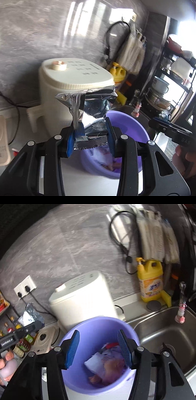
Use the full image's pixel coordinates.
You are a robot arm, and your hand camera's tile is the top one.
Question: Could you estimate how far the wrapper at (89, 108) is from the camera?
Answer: 9.6 cm

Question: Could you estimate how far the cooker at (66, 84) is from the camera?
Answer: 16.7 cm

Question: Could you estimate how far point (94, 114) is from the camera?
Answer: 9.8 cm

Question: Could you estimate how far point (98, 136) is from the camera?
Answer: 10.0 cm

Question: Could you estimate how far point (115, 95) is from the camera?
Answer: 9.9 cm

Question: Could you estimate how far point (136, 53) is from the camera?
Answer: 49.6 cm

